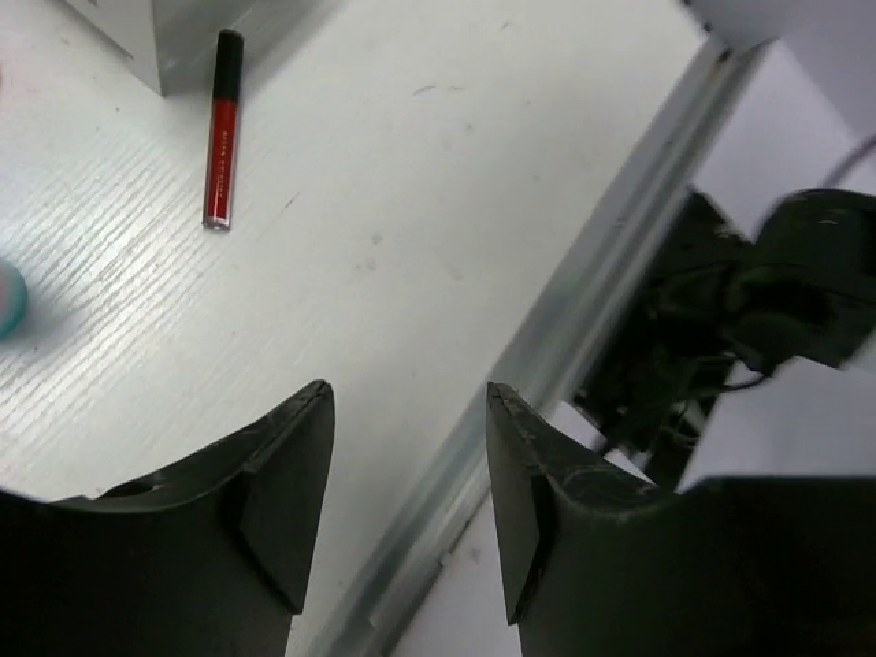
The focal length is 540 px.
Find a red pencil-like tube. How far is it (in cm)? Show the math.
Location: (229, 51)
Edges: (216, 229), (231, 30)
Apparent span = √((231 − 216)² + (229 − 30)²) = 200 px
True span ≈ 10.7 cm
Distance = focal length × true span ÷ apparent span = 540 × 10.7 ÷ 200 = 28.9 cm
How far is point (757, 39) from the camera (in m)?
0.477
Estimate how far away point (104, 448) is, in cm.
25.3
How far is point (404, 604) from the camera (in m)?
0.305
